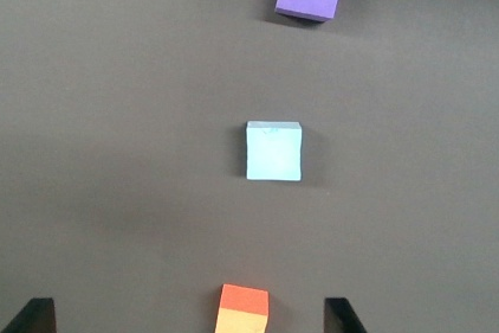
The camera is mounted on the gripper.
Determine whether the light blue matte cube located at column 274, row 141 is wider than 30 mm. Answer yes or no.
Yes

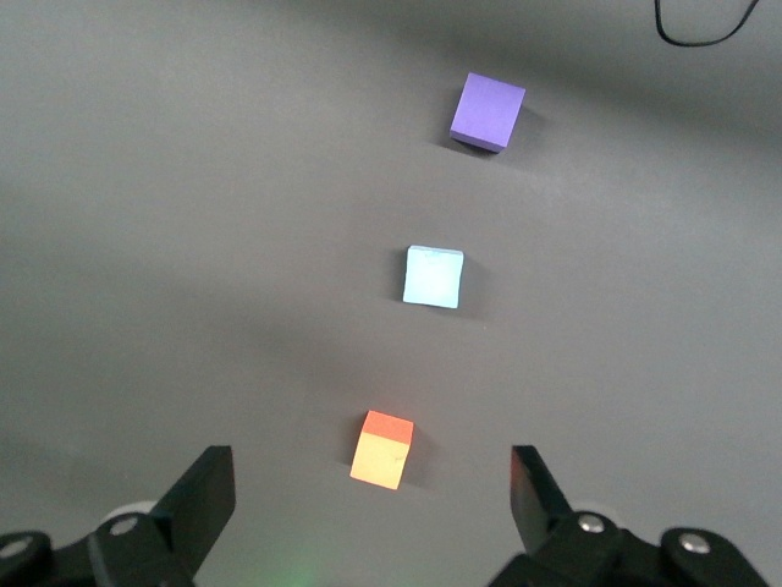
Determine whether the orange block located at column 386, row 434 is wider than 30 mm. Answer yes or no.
Yes

